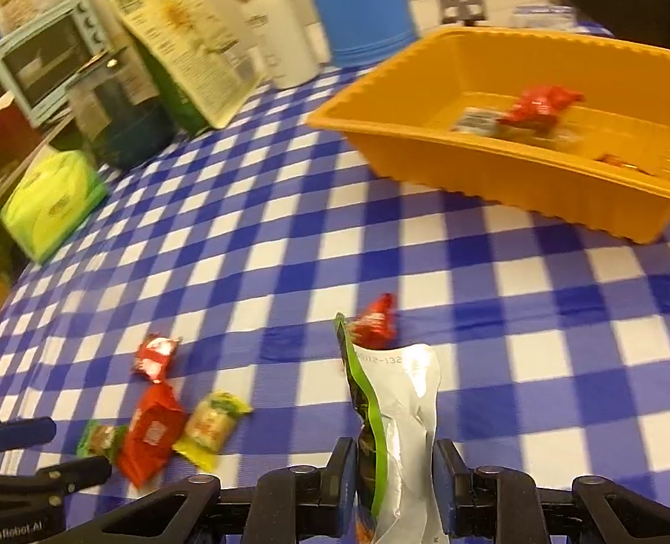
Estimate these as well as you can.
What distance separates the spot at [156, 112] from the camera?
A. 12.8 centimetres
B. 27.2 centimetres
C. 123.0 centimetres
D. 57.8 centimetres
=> D
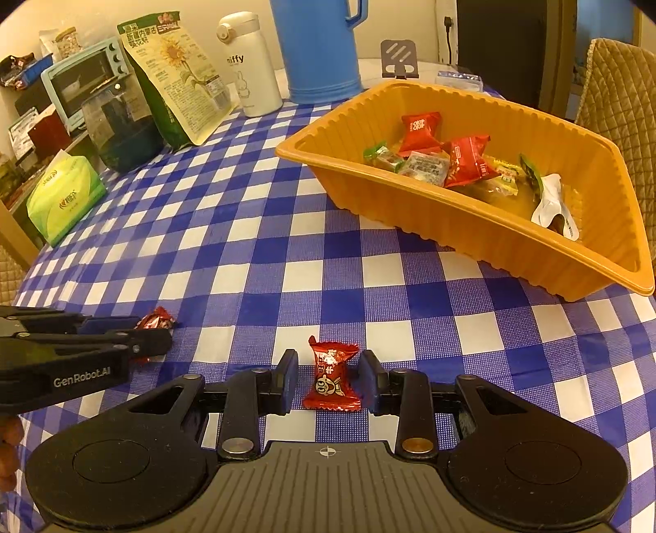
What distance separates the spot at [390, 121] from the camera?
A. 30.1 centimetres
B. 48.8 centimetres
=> A
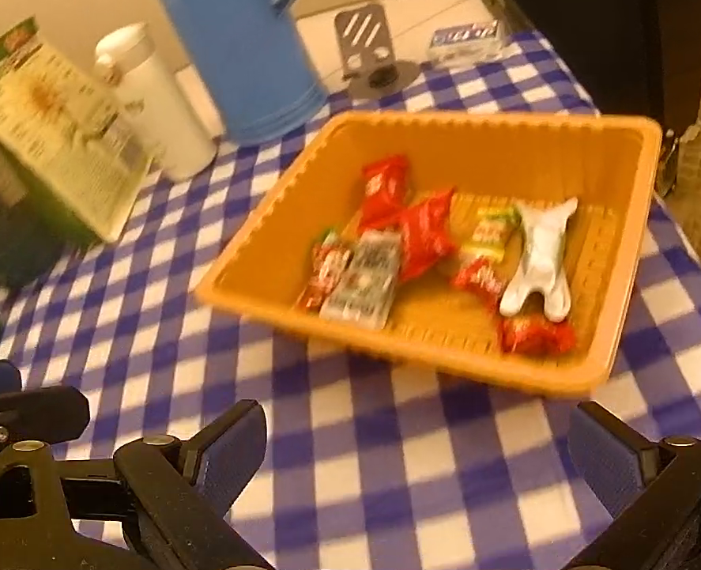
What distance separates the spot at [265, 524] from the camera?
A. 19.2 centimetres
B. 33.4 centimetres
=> B
